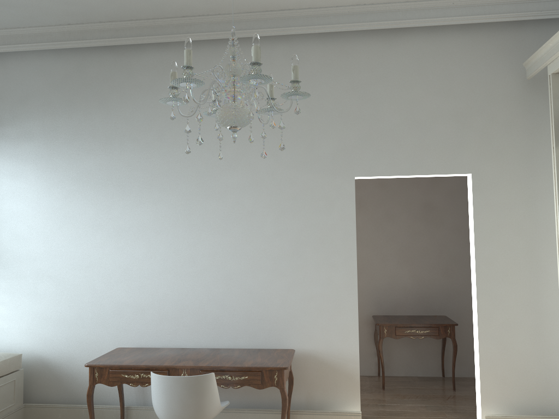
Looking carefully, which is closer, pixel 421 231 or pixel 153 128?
pixel 153 128

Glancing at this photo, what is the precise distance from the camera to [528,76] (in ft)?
12.0

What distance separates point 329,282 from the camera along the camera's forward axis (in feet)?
12.6

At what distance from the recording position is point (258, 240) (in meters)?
3.93

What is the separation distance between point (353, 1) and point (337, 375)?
291cm

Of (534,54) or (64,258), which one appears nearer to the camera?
(534,54)

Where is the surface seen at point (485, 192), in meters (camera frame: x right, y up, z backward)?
(1.59, 0.13, -3.76)

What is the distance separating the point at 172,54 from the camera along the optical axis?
4.11 metres

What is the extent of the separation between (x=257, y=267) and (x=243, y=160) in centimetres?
88

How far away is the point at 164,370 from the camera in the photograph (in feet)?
10.9

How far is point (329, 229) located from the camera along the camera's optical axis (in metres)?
3.87

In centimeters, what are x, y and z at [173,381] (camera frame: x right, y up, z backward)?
(-63, -102, -287)

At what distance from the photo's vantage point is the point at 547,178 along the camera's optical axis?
3.71 metres

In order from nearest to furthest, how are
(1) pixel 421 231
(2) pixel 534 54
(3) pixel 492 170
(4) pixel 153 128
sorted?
(2) pixel 534 54
(3) pixel 492 170
(4) pixel 153 128
(1) pixel 421 231

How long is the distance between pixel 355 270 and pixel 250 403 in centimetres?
135

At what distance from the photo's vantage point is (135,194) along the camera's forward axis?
4.07m

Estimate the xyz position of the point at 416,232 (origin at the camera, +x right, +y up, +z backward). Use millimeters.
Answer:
(1525, -258, -5376)

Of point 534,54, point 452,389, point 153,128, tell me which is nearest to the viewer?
point 534,54

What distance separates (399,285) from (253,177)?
2.35 m

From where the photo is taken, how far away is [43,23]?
404cm

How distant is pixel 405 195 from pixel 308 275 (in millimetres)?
2061

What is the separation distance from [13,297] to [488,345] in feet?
12.8

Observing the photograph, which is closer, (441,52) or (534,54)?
(534,54)
